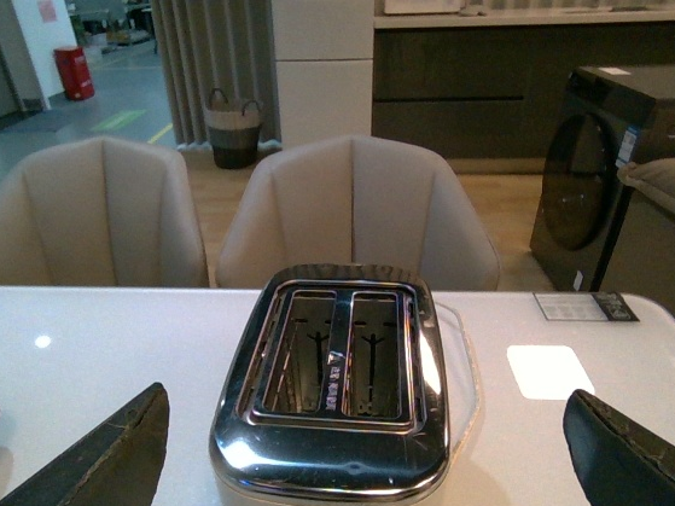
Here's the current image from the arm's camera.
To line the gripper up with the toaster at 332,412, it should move 0 cm left and 15 cm down.
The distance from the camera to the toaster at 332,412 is 31 cm.
